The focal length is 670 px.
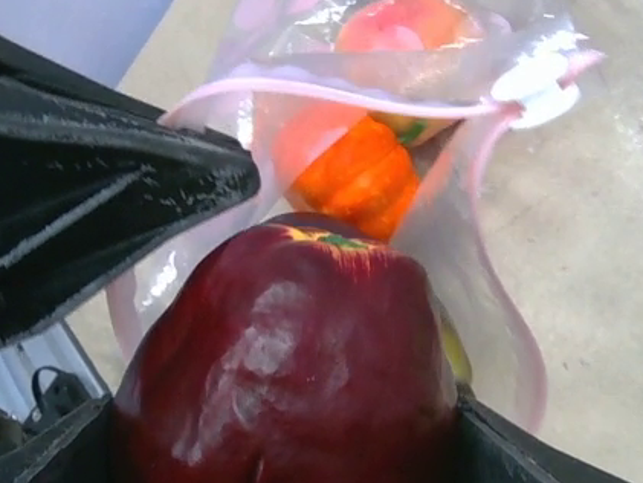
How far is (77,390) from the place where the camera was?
0.462 metres

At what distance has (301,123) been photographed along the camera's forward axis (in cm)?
31.0

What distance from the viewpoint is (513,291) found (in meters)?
0.333

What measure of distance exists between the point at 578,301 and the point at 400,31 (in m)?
0.152

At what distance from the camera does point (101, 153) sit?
0.149 metres

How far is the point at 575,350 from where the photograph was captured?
1.013 feet

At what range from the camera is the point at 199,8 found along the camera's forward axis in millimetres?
534

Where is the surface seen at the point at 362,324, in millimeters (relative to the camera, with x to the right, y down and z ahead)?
(7, 15, 115)

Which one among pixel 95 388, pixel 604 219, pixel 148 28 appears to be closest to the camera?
pixel 604 219

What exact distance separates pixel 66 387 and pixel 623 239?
1.231 feet

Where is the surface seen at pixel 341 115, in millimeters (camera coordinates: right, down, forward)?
(9, -58, 314)

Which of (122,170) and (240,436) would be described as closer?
(240,436)

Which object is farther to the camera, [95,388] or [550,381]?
[95,388]

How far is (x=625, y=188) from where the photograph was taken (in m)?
0.320

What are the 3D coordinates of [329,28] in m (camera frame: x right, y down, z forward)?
(0.003, -0.106, 0.344)

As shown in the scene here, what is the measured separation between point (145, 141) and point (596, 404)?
237mm

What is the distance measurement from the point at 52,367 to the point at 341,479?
1.450ft

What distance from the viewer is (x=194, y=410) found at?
110mm

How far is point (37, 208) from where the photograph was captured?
151 mm

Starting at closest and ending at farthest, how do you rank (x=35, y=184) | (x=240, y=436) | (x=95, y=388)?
(x=240, y=436) < (x=35, y=184) < (x=95, y=388)

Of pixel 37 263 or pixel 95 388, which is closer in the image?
pixel 37 263

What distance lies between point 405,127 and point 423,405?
24.4 cm
